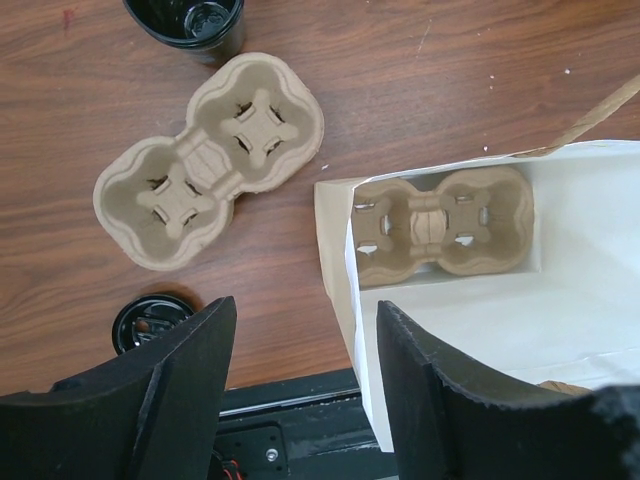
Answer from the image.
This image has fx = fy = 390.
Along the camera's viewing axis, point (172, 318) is 0.414 m out.
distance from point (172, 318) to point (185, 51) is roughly 0.261 m
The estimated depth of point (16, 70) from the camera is 0.375 m.
